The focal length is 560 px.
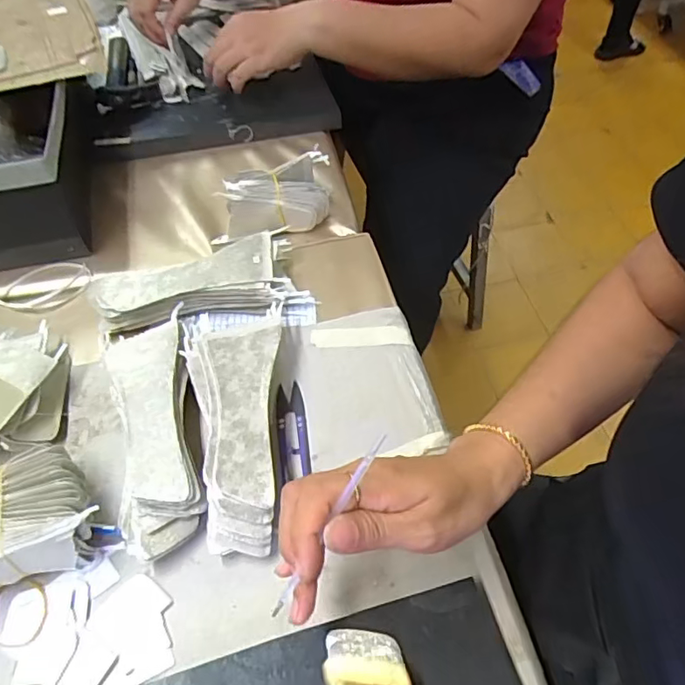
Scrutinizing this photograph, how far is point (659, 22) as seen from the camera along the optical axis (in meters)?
2.175

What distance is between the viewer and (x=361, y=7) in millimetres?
652

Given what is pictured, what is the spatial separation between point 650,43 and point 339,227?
2215 millimetres

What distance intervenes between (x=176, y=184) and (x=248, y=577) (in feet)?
1.453

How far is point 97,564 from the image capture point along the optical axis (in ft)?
1.249

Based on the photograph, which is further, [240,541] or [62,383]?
[62,383]

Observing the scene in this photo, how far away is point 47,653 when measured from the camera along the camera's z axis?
0.348 m

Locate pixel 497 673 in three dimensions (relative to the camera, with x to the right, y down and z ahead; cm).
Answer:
(9.2, 19.7, 33.3)

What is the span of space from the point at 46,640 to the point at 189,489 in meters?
0.125

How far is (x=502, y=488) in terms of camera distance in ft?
1.080

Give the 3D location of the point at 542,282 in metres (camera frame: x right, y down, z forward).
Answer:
(0.538, -0.162, 1.506)

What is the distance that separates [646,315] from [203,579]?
34.2cm

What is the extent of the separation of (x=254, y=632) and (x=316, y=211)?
38.6cm

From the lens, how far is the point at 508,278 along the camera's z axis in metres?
1.509

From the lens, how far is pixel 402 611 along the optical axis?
34.3cm

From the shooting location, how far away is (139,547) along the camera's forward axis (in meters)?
0.373

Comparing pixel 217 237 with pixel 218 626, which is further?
pixel 217 237

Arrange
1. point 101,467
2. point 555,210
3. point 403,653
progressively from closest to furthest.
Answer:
1. point 403,653
2. point 101,467
3. point 555,210

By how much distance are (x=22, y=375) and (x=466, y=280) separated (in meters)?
1.070

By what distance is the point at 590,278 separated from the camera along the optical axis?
150.5 cm

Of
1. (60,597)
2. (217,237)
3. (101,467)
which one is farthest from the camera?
(217,237)

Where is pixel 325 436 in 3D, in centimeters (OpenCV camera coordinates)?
(-1.3, 7.3, 43.7)

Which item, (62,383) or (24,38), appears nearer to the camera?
(62,383)
